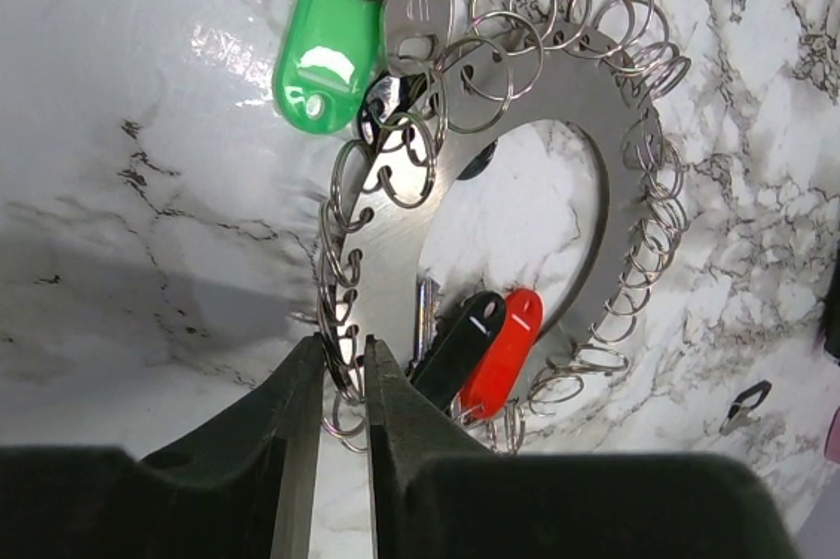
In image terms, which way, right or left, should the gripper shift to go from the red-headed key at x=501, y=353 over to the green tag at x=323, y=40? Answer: left
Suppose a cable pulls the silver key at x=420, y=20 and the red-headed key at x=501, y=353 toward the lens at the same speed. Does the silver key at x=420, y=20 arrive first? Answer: yes
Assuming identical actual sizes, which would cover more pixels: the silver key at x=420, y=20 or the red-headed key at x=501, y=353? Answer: the silver key
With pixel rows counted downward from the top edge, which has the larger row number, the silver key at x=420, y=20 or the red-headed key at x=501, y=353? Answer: the red-headed key
